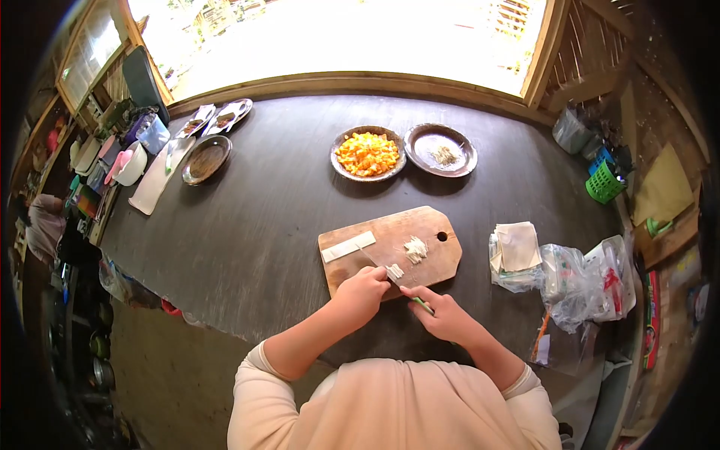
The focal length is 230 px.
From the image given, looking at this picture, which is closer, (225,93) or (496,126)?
(496,126)

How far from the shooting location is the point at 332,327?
30.5cm

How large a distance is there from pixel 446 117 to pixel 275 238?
1.963 ft

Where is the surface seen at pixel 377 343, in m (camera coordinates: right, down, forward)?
(0.025, 0.217, 0.379)

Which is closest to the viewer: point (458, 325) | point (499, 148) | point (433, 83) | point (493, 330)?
point (458, 325)

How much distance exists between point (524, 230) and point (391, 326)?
1.150 ft

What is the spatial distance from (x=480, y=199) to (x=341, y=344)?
435 mm

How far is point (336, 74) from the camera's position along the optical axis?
0.686m

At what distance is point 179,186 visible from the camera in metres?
0.601

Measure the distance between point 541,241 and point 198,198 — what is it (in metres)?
0.935

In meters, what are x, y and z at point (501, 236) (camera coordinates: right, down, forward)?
(0.292, 0.030, 0.430)

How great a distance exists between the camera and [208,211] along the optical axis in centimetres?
53.6

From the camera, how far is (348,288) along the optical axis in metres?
0.331

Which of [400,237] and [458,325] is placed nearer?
[458,325]

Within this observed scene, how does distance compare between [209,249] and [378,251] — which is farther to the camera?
[209,249]

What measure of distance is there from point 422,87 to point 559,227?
60.0cm

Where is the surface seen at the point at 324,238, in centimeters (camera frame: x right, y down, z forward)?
(-7.8, 3.2, 45.7)

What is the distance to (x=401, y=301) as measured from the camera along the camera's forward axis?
403 millimetres

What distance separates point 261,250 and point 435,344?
404 mm

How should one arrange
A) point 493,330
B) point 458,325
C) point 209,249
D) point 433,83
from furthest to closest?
point 433,83
point 209,249
point 493,330
point 458,325

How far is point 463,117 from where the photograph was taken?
63.8cm

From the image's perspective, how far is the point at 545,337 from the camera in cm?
33.4

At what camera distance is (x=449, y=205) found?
49.5 centimetres
